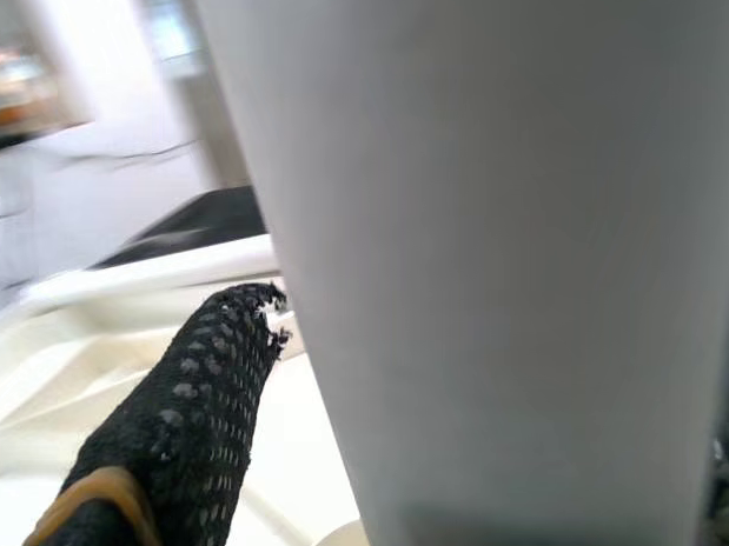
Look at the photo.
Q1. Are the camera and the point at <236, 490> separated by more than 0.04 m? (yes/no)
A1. Yes.

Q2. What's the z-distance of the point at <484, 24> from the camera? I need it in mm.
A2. 39 mm.

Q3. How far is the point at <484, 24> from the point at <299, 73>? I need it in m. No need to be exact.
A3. 0.02 m.

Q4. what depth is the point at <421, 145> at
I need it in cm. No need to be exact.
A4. 5 cm.

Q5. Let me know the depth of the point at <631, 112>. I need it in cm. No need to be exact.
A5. 4 cm.

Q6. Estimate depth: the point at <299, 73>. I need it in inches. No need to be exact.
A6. 2 in.

